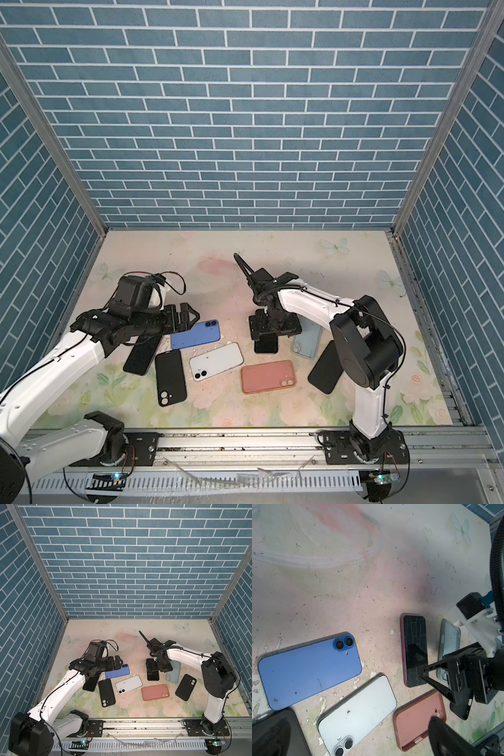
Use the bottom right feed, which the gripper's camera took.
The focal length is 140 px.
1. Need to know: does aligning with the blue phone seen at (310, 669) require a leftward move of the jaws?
yep
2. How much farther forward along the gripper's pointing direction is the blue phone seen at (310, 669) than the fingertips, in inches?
~4.5 in
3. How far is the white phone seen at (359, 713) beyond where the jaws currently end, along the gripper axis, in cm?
~10.6 cm
